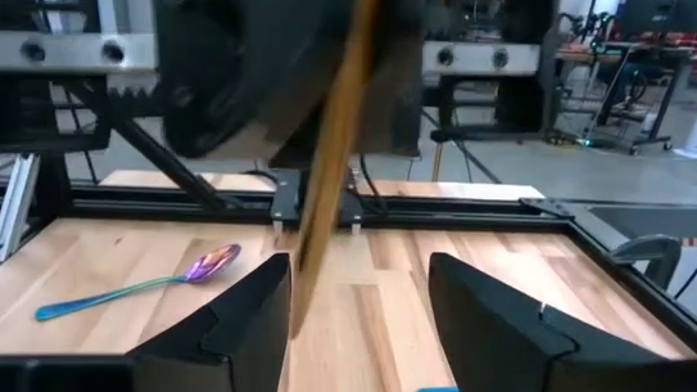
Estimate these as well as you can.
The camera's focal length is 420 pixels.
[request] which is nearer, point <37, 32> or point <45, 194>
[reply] point <37, 32>
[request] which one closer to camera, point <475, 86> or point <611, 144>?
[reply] point <475, 86>
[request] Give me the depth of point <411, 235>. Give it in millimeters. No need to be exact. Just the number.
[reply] 593
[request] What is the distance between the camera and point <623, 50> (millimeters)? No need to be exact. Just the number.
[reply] 3966
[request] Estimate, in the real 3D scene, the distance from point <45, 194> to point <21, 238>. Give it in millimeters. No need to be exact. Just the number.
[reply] 69
